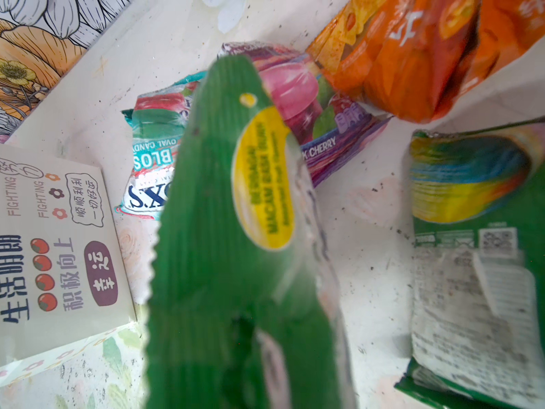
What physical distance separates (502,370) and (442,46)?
0.130 meters

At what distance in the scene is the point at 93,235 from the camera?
24.2 cm

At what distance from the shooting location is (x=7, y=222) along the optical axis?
0.175m

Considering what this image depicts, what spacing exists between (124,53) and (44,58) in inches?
8.56

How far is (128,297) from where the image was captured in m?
0.251

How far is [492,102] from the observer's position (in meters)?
0.163

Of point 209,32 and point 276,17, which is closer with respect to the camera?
point 276,17

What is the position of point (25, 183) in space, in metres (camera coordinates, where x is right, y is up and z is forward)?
(-0.250, 0.020, 0.203)

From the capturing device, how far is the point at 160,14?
0.296 meters

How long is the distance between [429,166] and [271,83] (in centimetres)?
10.4

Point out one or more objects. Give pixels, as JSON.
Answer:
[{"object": "green packet", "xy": [225, 248]}]

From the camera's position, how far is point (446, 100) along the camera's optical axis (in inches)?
4.38

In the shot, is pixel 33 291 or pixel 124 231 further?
pixel 124 231

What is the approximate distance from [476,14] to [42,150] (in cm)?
58.5

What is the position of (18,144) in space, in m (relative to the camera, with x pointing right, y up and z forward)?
(-0.544, 0.122, 0.432)

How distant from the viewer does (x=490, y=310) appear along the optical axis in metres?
0.106

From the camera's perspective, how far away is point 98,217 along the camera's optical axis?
26.0cm
